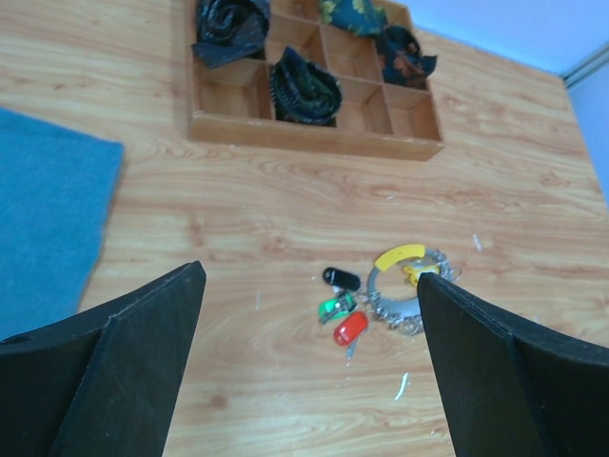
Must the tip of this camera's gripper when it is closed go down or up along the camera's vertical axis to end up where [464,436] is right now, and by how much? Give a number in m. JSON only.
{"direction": "down", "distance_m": 0.039}

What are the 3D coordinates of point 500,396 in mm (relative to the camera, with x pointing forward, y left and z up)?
(84, -43, -37)

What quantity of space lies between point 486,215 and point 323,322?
13.15 inches

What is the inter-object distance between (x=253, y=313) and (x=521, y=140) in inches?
23.60

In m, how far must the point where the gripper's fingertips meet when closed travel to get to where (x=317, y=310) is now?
0.278

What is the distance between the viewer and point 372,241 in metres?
0.479

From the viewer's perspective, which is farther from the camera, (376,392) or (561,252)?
(561,252)

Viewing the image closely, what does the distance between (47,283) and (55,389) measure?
307 mm

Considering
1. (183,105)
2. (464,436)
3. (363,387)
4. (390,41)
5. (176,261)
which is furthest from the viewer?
(390,41)

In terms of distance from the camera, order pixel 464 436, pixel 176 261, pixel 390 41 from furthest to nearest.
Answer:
pixel 390 41
pixel 176 261
pixel 464 436

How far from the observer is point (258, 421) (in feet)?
1.171

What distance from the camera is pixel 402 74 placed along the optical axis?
0.513 m

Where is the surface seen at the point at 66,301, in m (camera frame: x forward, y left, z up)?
(0.317, 0.211, -0.060)

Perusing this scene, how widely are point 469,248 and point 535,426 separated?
0.508m

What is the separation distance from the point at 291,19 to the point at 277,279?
0.344m

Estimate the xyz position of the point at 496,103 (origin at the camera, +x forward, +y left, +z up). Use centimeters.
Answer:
(69.4, -35.0, 24.2)

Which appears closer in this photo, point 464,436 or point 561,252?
point 464,436

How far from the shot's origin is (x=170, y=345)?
0.385 ft

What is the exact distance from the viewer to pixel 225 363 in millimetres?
363

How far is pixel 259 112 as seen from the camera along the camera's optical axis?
0.462 m

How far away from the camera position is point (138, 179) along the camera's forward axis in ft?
1.275

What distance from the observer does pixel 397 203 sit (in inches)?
20.32

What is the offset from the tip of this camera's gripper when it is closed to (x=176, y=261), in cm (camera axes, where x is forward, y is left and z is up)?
(22.7, 13.5, -1.1)

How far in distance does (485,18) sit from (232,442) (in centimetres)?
80.2

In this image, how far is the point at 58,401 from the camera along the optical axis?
6.6 centimetres

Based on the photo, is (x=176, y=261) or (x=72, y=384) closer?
(x=72, y=384)

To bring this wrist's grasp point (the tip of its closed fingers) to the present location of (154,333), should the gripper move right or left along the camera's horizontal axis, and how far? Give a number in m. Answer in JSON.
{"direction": "left", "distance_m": 0.044}
